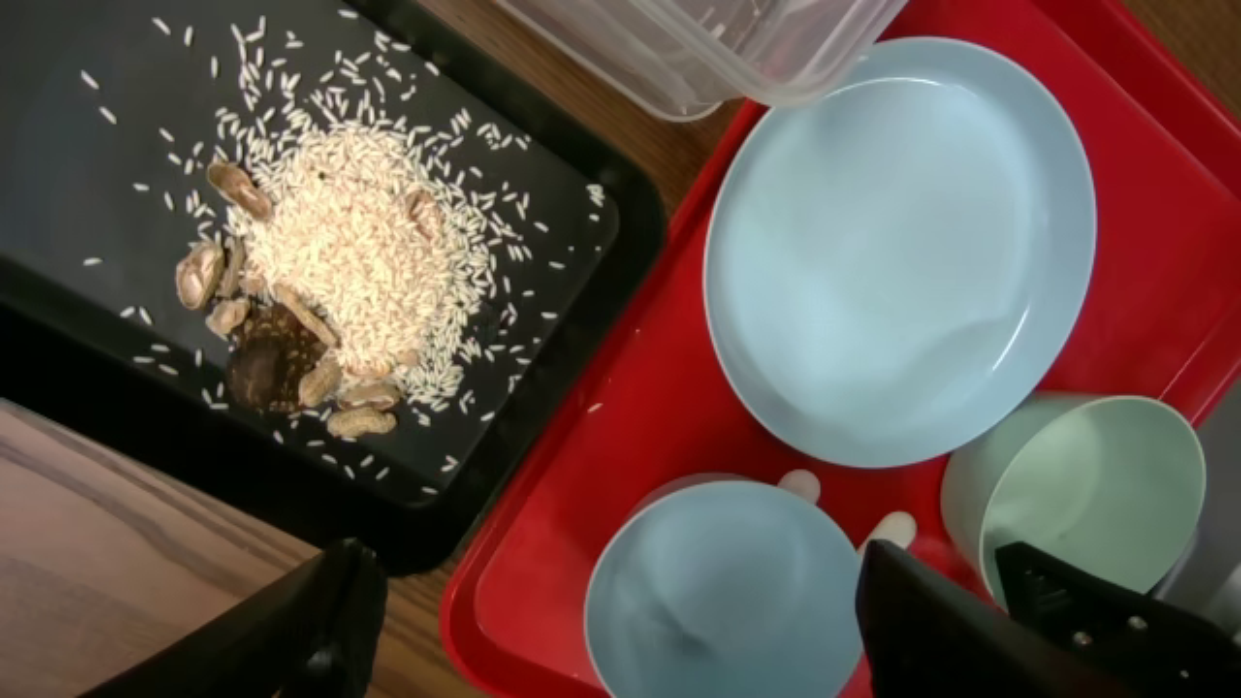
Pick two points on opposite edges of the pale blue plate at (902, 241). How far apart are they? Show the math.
True size ≈ 18.1 cm
Opposite edges: (723, 366), (1081, 145)
Apparent size = √((1081 - 723)² + (366 - 145)²) = 421 px
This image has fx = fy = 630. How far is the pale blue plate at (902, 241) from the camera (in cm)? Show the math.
Depth = focal length · true size / apparent size = 630 · 18.1 / 421 = 27.1 cm
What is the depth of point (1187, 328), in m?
0.328
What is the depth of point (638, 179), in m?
0.239
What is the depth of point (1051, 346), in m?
0.295
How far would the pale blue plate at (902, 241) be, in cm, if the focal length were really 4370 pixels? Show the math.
Depth = focal length · true size / apparent size = 4370 · 18.1 / 421 = 187.9 cm
